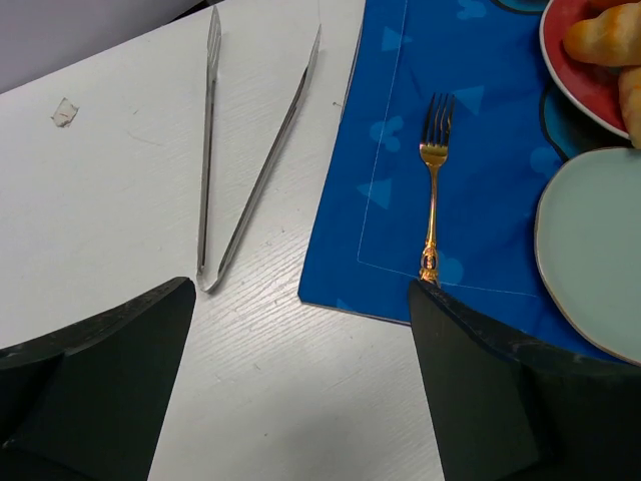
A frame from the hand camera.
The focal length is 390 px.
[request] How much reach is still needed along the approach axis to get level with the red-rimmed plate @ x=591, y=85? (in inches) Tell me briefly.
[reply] Something like 11.2 inches.
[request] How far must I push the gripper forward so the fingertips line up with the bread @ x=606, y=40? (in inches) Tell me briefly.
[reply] I'd say 11.4 inches.
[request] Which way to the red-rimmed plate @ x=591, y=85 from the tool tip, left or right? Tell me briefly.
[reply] Looks like right.
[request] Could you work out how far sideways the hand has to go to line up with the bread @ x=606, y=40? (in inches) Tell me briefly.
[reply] 10.7 inches right, roughly.
